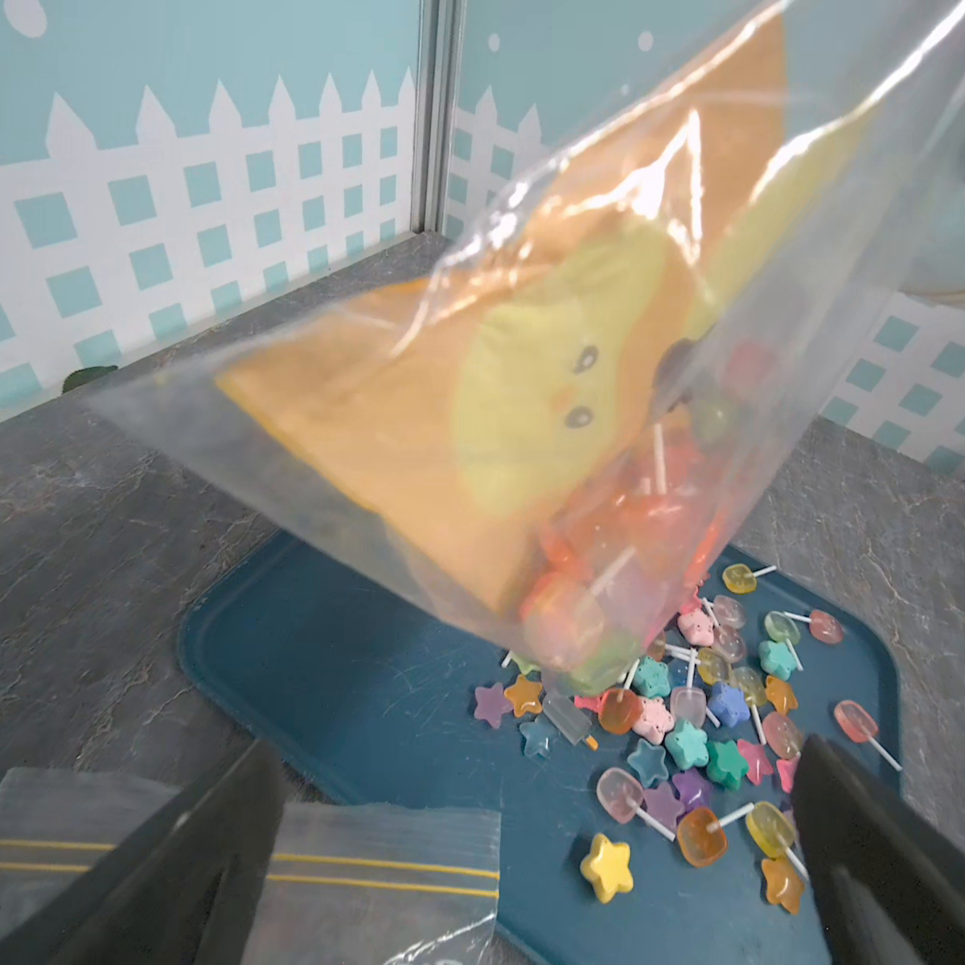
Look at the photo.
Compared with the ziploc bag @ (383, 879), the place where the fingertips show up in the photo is higher.
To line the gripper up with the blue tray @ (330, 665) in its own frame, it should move 11.1 cm left and 13.5 cm down.
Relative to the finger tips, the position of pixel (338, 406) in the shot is higher.
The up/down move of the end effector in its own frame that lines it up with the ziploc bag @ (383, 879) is 11.9 cm down.
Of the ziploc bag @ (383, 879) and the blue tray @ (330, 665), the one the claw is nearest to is the ziploc bag.
